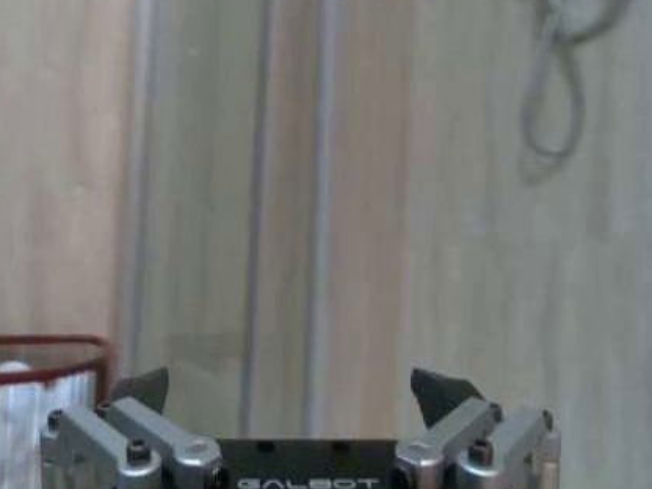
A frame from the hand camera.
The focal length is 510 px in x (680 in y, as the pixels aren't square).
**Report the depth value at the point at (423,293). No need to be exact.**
Close to 134 centimeters.

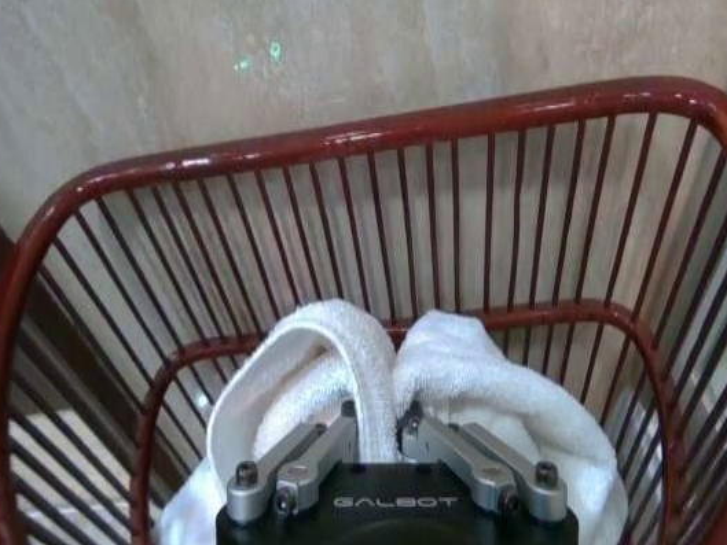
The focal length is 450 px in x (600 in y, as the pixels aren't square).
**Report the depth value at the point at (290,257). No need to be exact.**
Close to 31 centimeters.

